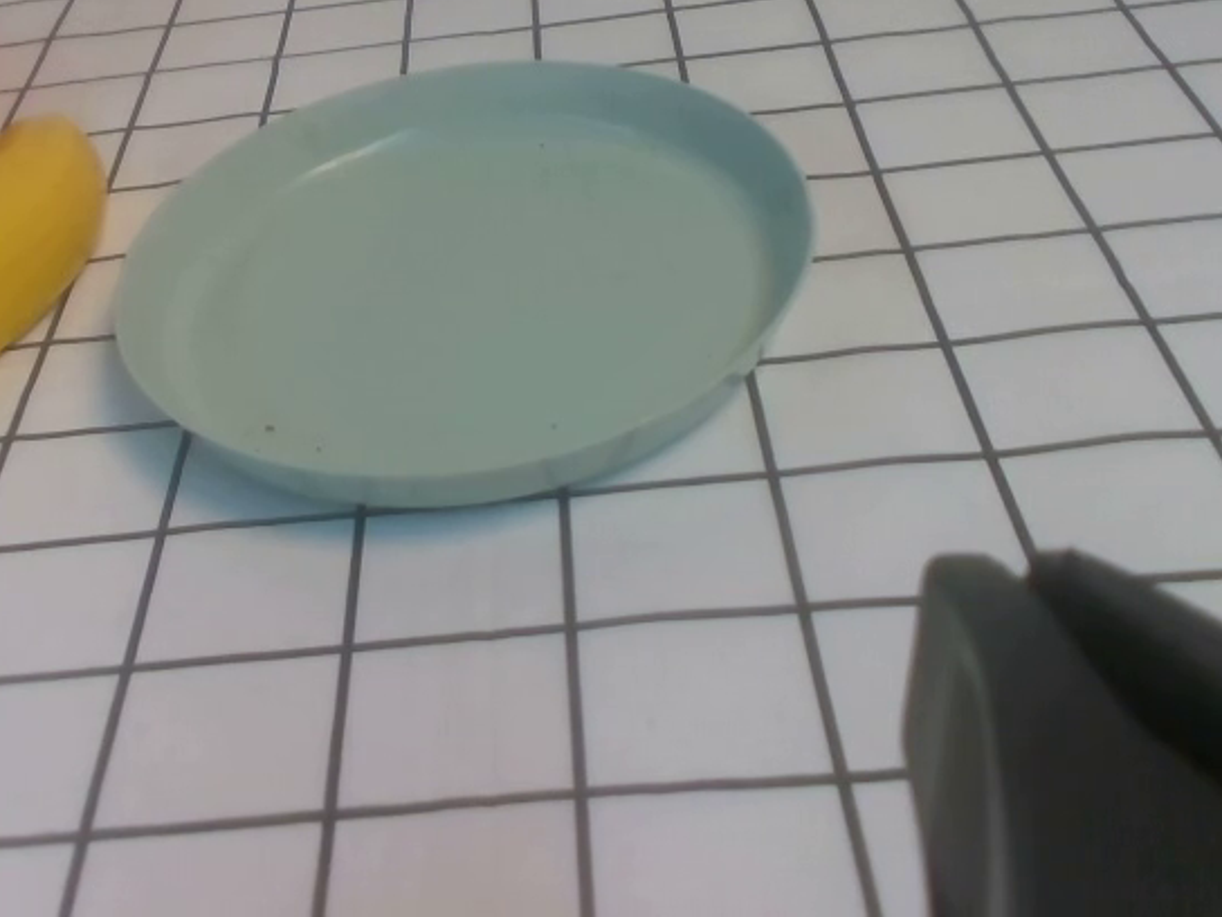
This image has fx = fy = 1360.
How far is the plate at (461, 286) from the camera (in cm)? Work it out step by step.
True size ≈ 19.2 cm
Edges: (122, 352), (812, 219)
Apparent size = sqrt((812 - 122)^2 + (352 - 219)^2) = 703 px
Distance from the camera = focal length * true size / apparent size = 1360 * 19.2 / 703 = 37.1 cm
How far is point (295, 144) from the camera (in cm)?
44.2
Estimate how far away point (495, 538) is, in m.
0.33
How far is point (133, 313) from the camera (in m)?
0.38
